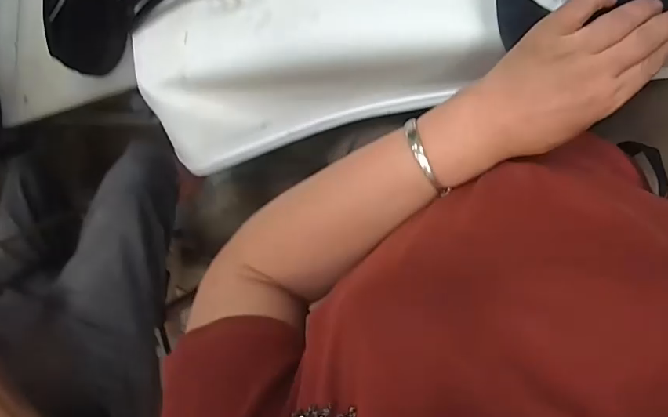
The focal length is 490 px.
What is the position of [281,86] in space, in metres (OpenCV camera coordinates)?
(-0.053, -0.113, 0.445)

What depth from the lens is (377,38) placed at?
0.407 metres

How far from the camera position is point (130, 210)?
0.648 meters

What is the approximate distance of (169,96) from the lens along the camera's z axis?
468 millimetres

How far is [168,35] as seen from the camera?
0.447 metres

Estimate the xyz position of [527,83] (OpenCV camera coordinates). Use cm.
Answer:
(12.5, -8.4, 29.3)

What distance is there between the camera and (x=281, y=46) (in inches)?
16.74

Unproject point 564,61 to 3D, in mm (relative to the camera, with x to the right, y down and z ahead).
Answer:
(143, -95, 271)

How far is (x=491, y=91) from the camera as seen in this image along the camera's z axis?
306 millimetres

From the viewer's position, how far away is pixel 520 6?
350mm

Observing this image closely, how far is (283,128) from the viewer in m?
0.476

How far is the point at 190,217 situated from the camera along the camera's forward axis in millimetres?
1455

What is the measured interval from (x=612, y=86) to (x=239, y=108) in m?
0.336
